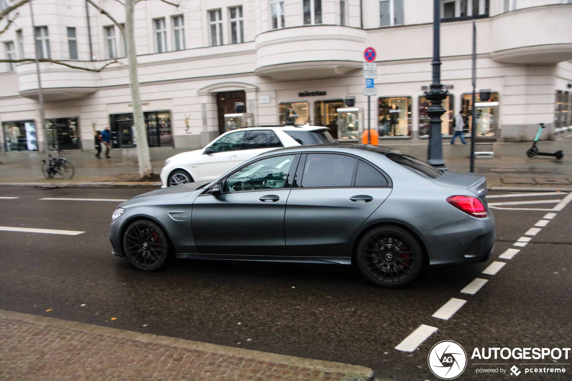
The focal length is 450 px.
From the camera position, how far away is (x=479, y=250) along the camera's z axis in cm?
439

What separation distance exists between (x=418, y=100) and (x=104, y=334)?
65.0 feet

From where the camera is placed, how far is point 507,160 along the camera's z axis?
15602 mm

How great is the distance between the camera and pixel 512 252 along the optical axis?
5.81 meters

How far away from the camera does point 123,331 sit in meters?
3.63

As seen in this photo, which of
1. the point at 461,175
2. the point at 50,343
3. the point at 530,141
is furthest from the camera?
the point at 530,141

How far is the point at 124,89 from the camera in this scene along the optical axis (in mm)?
27375

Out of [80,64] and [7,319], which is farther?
[80,64]

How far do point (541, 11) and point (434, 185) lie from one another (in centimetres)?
1764

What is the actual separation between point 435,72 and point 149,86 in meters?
20.2

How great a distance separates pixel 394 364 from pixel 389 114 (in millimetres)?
19559

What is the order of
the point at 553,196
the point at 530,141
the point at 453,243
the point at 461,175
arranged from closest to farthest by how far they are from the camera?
1. the point at 453,243
2. the point at 461,175
3. the point at 553,196
4. the point at 530,141

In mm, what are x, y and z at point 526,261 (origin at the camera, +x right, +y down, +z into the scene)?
(2886, 854, 5414)

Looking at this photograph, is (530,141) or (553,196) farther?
(530,141)

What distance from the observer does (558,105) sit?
70.0 feet

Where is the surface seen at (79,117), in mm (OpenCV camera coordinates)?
(-13341, -4721, 29188)

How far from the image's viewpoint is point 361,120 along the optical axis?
70.9 feet

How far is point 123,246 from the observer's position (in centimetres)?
559

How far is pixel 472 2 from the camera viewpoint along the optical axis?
20.5 metres

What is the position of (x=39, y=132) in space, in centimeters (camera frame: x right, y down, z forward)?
(-1687, -395, 3081)

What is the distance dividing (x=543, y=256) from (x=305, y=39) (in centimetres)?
1656

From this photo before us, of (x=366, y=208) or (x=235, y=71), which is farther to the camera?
(x=235, y=71)

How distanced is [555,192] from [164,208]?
8907 mm
